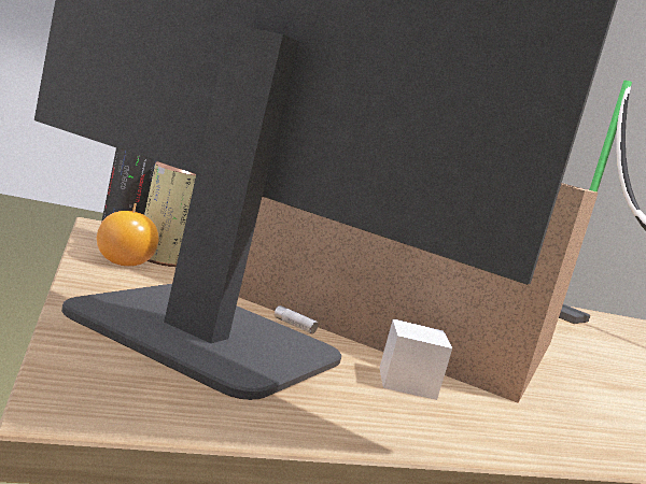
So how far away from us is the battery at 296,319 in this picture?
73.2 centimeters
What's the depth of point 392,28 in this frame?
53.9 centimeters
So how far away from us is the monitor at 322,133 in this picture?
57.3 centimeters
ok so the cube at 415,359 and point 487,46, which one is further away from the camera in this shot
The cube at 415,359
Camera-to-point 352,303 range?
73.8 centimeters
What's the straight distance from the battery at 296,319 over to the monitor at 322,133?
23.8 centimeters
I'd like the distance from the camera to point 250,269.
78.8 centimeters
